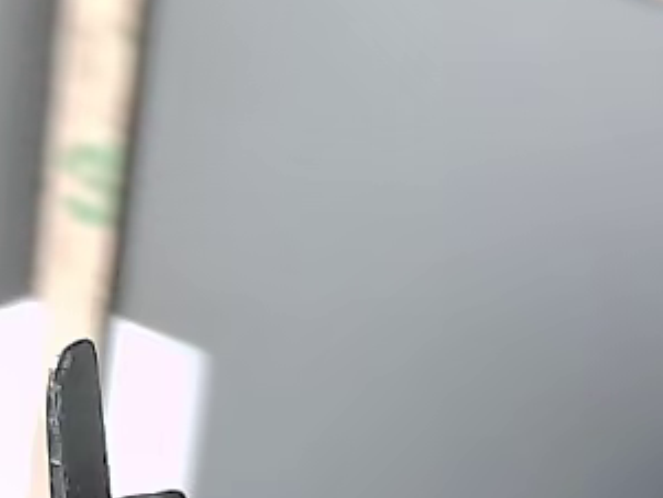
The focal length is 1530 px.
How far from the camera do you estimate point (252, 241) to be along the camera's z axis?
0.211 m

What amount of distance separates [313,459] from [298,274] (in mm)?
29

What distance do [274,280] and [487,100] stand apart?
0.041m

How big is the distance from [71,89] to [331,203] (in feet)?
0.130

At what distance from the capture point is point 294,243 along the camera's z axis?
0.209 m

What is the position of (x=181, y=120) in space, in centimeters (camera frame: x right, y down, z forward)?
(-2.0, -1.8, 20.8)

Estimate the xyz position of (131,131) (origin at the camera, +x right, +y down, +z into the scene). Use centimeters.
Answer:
(-2.8, -1.7, 21.2)

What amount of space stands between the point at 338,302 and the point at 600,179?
42 mm

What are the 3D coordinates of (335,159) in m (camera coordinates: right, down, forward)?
(0.001, -0.012, 0.203)

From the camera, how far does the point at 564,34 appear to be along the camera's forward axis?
18.5 centimetres

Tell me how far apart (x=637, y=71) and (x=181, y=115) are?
63 millimetres

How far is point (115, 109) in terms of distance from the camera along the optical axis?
20.9 centimetres

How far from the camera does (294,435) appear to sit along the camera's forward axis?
221mm

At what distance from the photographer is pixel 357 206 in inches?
8.04

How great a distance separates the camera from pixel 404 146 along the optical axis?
19.9 cm

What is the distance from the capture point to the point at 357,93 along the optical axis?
198mm

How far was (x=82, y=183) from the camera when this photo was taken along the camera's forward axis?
21.4 centimetres
